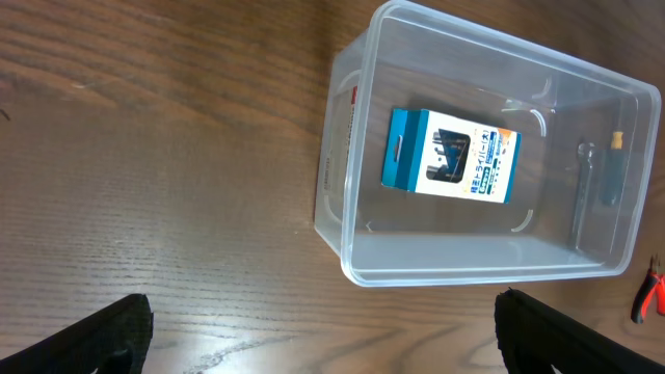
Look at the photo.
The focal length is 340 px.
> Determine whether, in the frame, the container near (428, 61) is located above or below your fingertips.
In the frame, the container near (428, 61) is above the fingertips.
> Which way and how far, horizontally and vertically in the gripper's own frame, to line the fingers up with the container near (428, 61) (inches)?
The gripper should go 3.2 inches to the right and 1.6 inches up.
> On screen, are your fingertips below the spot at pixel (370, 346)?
No.
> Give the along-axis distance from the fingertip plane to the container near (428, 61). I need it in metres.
0.246 metres forward.
